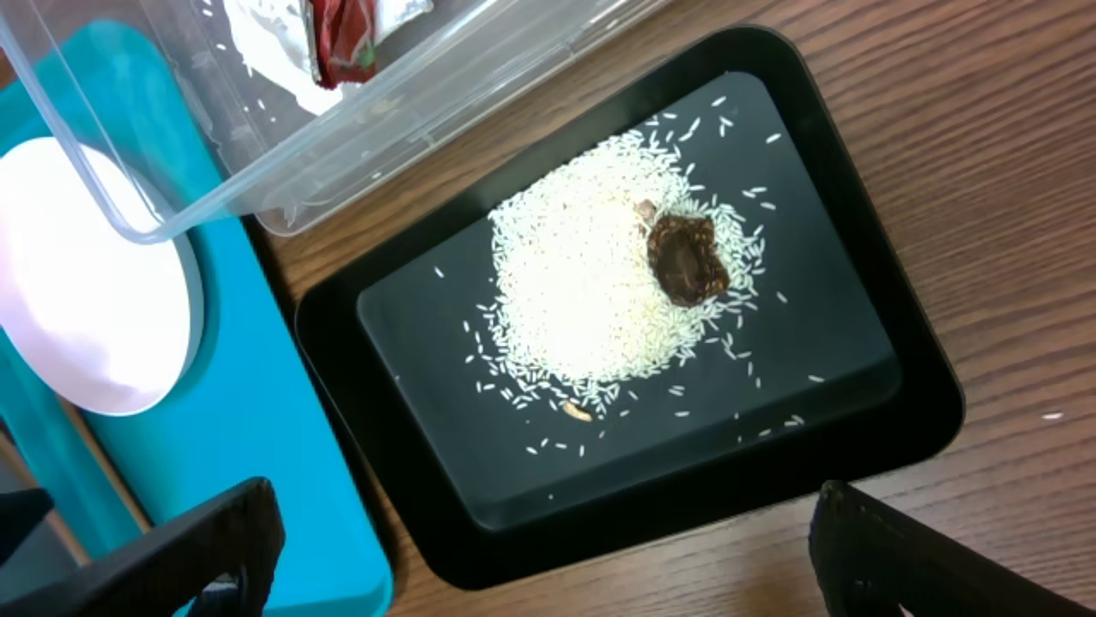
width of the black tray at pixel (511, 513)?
27.8 centimetres
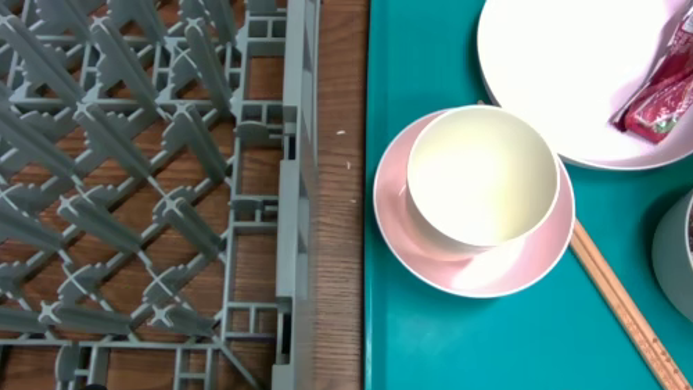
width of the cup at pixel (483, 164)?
7.9 centimetres
